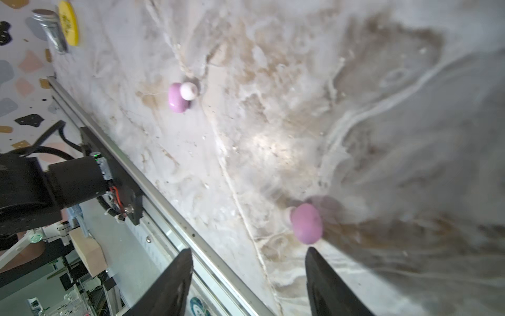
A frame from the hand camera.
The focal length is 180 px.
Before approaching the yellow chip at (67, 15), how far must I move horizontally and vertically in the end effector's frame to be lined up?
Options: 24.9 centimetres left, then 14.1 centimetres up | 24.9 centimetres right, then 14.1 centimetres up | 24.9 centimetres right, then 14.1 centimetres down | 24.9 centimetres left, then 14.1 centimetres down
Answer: 24.9 centimetres left, then 14.1 centimetres up
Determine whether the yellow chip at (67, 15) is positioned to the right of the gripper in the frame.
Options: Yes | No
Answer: No
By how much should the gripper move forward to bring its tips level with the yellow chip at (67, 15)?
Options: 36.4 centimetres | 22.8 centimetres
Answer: 22.8 centimetres
